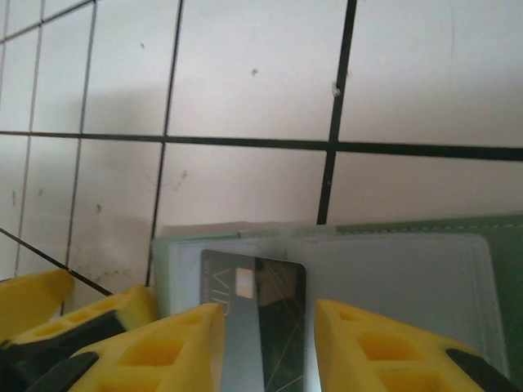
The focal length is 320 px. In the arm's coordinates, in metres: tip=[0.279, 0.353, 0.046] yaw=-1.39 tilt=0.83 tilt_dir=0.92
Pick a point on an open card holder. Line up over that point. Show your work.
Open card holder: pixel (490, 233)
Where the gripper would land: (319, 300)
Gap right in the image ≈ 0.053 m
Gap up in the image ≈ 0.023 m
Image right, in the arm's axes = (cos(yaw), sin(yaw)) = (cos(-1.39), sin(-1.39)) = (0.180, -0.984)
Image up, in the arm's axes = (-sin(yaw), cos(yaw)) = (0.984, 0.180)
Move = gap right × image right + gap up × image up = 0.053 × (0.180, -0.984) + 0.023 × (0.984, 0.180) = (0.032, -0.048) m
New position = tip + move = (0.279, 0.353) + (0.032, -0.048) = (0.311, 0.305) m
Distance to move = √(0.032² + (-0.048)²) = 0.058 m
Already lined up (within 0.02 m)? 0.058 ≥ 0.02, so no
